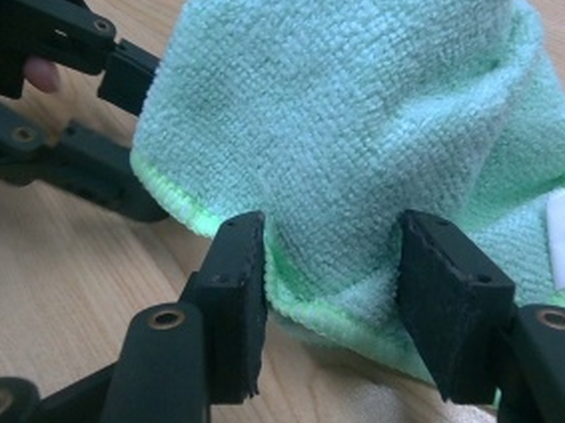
(1) What is the distance between the camera and the surface at (0,342)?
Solution: 13.6 centimetres
(2) Camera-to-surface at (216,338) range?
Solution: 7.1 centimetres
(3) Tell me the distance from the camera to the surface at (490,216).
Solution: 10.3 centimetres
